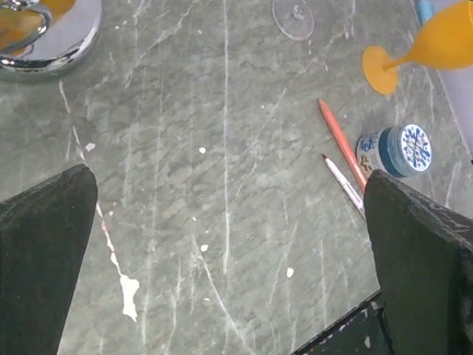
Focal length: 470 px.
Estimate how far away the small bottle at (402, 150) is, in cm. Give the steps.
Physical size ≈ 8.8 cm
Edges: (357, 158), (430, 146)
Size in pixels = sqrt((430 - 357)^2 + (158 - 146)^2) = 74 px
Distance from the camera = focal length * physical size / size in pixels = 470 * 8.8 / 74 = 55.9 cm
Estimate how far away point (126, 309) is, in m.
0.391
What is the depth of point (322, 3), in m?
0.646
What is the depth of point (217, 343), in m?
0.429
